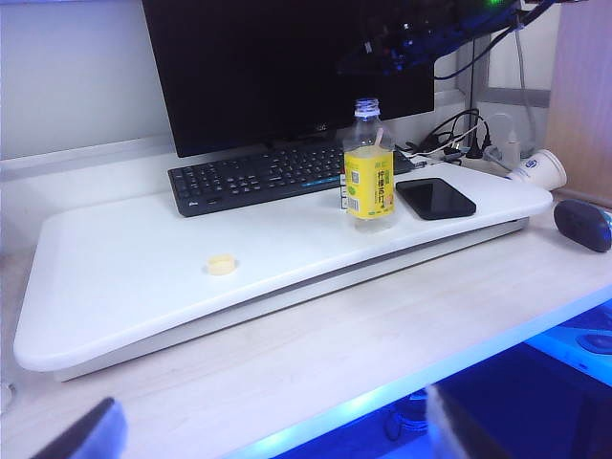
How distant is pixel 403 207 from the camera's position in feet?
2.200

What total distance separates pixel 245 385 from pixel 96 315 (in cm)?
17.5

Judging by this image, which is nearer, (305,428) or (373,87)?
(305,428)

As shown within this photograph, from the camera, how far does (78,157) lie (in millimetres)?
779

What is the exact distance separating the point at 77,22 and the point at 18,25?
3.49 inches

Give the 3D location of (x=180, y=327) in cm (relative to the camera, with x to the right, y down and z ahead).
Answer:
(-14.4, 10.4, 46.9)

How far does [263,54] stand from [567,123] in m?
0.543

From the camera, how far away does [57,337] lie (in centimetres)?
42.4

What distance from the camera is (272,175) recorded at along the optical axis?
0.787 meters

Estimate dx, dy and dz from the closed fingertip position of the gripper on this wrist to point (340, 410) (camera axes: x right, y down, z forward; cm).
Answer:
(3.4, 12.6, 30.1)

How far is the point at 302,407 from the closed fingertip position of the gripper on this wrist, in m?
0.324

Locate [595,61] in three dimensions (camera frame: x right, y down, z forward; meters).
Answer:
(0.446, -0.268, 0.689)

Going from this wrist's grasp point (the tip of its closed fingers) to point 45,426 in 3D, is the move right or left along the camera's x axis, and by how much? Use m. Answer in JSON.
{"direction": "left", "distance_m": 0.236}

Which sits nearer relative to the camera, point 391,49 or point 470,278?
point 391,49

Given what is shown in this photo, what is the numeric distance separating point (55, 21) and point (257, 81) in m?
0.339

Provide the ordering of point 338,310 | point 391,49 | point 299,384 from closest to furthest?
point 299,384 → point 391,49 → point 338,310

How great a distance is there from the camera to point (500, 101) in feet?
3.352

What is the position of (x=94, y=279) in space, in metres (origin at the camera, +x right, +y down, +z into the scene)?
(-0.268, 0.060, 0.531)

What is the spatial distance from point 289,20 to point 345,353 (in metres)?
0.584

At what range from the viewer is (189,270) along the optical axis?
1.756 feet

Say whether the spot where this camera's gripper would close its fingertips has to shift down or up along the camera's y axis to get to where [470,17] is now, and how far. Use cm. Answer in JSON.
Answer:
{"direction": "up", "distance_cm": 24.1}

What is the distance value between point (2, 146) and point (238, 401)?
639mm

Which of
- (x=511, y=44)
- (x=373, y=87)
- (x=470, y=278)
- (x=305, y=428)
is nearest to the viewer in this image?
(x=305, y=428)

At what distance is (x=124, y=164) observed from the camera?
2.669 ft

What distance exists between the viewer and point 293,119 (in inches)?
32.48

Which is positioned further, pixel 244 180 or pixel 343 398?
pixel 244 180

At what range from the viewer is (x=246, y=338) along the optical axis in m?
0.494
